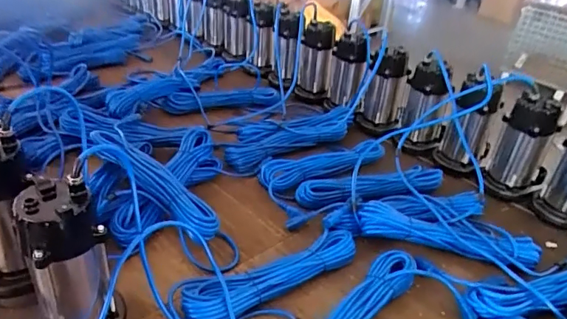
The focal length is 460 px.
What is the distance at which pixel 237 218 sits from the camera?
995mm

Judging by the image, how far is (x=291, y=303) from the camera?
77.8cm

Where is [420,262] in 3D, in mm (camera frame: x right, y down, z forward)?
(253, 191, 854)

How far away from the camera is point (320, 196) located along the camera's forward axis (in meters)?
1.015

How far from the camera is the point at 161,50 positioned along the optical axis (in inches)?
64.11

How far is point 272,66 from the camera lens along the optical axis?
1.655 meters

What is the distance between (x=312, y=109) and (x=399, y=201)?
1.904 ft

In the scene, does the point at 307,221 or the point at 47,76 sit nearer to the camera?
the point at 307,221

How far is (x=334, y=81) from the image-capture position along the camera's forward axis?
4.734 ft

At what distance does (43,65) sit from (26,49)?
0.067m

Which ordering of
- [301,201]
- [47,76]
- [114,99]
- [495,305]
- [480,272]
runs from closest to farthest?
[495,305] < [480,272] < [301,201] < [114,99] < [47,76]

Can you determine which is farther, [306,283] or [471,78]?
[471,78]

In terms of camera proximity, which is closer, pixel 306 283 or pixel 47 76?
pixel 306 283

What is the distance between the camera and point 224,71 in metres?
1.520

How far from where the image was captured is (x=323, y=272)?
2.752 ft

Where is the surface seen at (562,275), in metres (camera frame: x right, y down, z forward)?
(0.514, 0.214, 0.861)

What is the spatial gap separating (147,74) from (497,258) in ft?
3.826

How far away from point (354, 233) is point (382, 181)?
0.186 metres

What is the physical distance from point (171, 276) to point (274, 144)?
0.473 m

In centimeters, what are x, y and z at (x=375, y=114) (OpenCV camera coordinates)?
(26.8, -13.0, 136.0)

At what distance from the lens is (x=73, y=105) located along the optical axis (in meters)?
1.097

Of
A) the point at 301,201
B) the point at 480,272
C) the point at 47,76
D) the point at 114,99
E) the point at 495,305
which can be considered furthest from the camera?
the point at 47,76

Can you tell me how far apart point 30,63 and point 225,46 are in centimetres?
68.8
